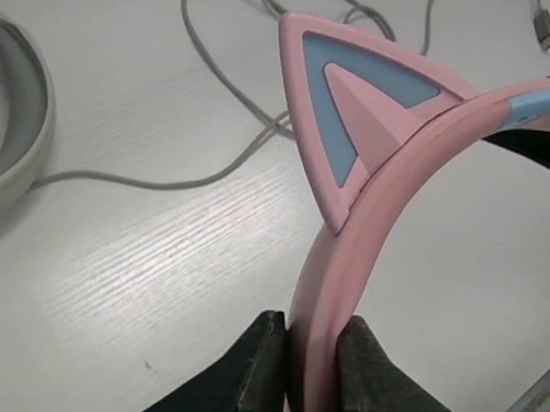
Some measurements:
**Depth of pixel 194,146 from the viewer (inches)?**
19.3 inches

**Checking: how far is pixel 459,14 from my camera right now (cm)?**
63.9 centimeters

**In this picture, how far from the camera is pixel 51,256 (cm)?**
42.3 centimeters

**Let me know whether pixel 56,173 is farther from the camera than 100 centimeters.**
No

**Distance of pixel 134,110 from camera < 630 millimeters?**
Yes

